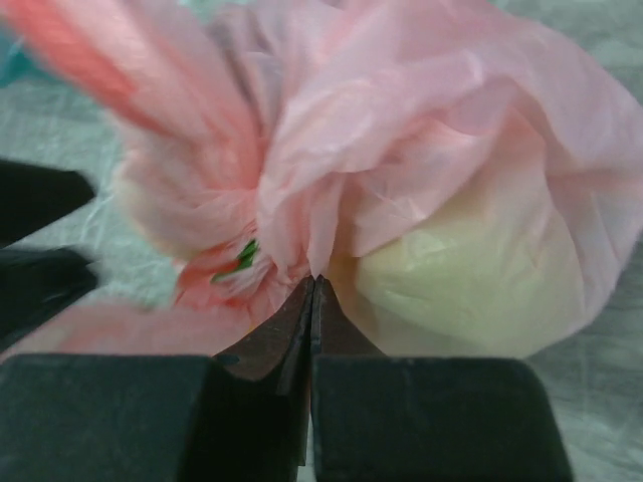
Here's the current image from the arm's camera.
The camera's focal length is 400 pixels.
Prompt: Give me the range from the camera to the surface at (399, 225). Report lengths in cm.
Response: 13.4 cm.

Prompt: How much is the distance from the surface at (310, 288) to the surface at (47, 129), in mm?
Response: 489 mm.

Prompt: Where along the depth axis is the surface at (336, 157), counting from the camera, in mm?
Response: 126 mm.

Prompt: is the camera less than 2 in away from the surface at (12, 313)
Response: No.

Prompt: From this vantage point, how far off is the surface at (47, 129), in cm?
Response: 46.4 cm.

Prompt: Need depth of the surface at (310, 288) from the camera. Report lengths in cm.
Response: 13.2 cm.

